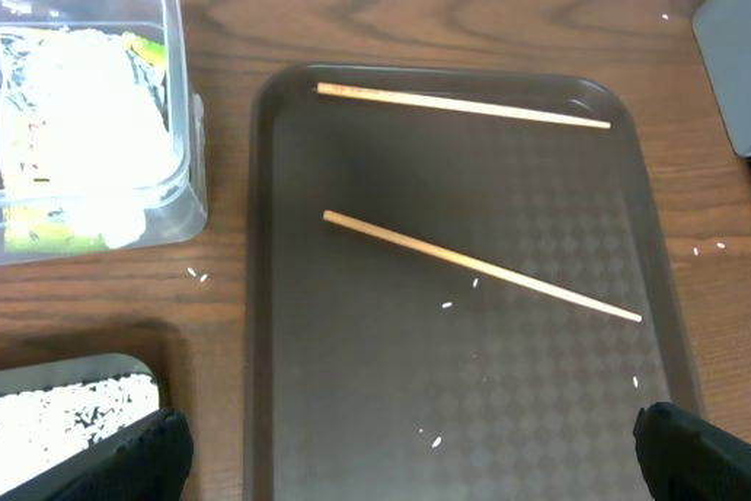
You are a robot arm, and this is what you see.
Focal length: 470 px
Which way is the crumpled tissue at [77, 131] from the fingertips, left or right, and how far?
(A) 0.180 meters right
(B) 0.180 meters left
Answer: (B) 0.180 meters left
What distance along the pointing axis separates the jaws from the crumpled tissue at [77, 131]?
(A) 0.185 meters
(B) 0.131 meters
(C) 0.093 meters
(D) 0.066 meters
Answer: (A) 0.185 meters
Which way, up or down in its own camera frame, should the end effector shift to point directly at the crumpled tissue at [77, 131]?
(A) down
(B) up
Answer: (B) up
